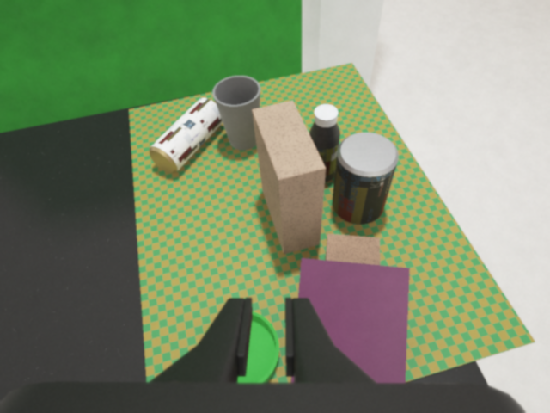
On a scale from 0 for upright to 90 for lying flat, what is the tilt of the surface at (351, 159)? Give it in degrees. 90°
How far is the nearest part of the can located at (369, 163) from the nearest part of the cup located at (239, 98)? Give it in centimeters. 15.0 cm
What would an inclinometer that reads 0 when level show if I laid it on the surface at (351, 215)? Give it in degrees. 90°
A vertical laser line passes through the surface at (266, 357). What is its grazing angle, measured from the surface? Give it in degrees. 90°
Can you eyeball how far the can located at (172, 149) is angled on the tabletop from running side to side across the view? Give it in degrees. 60°
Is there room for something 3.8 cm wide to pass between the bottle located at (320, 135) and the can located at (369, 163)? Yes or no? no
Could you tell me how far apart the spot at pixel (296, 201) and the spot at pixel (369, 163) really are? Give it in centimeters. 10.5 cm
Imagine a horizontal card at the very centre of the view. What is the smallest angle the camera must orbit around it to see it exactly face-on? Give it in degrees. 36°
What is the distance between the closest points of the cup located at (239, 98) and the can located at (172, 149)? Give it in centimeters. 1.5 cm
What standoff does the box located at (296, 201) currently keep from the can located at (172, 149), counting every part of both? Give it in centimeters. 12.7 cm
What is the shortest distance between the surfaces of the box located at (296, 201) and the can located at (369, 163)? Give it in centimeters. 3.7 cm
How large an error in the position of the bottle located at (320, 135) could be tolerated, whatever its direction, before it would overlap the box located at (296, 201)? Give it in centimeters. 2.6 cm
